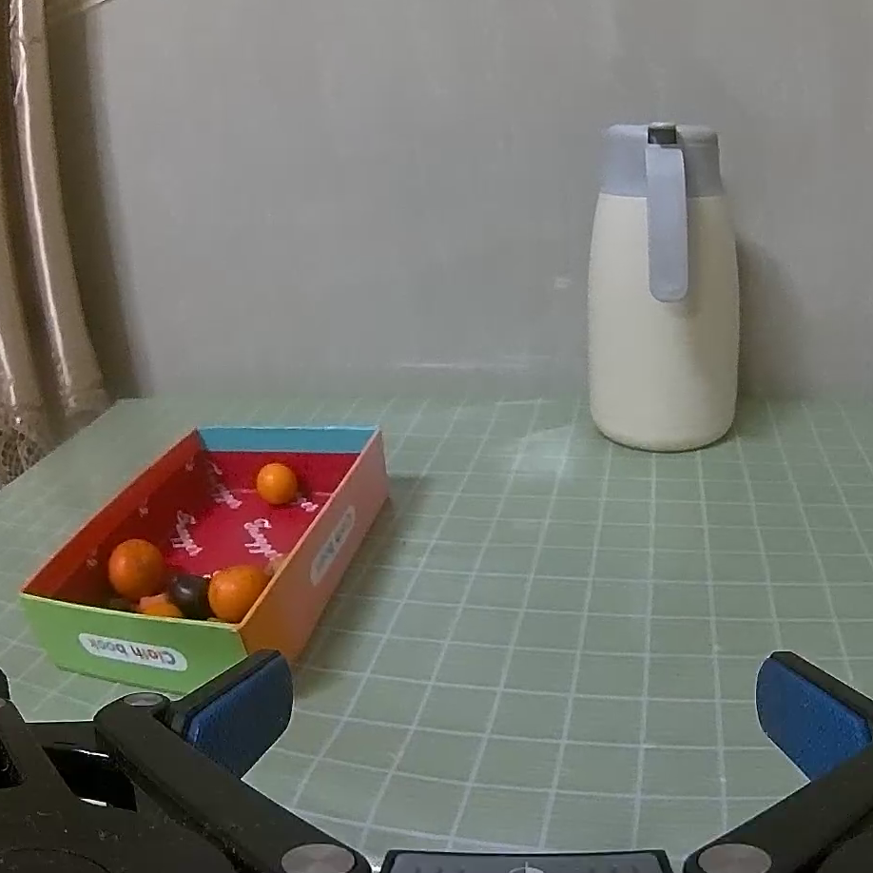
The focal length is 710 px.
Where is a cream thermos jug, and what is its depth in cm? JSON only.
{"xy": [662, 285], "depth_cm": 46.8}
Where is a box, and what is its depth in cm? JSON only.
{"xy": [197, 504], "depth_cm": 52.2}
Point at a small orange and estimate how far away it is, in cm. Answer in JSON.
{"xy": [134, 569], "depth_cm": 40.4}
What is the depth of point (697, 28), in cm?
54.0
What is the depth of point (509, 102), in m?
0.61
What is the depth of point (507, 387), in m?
0.74
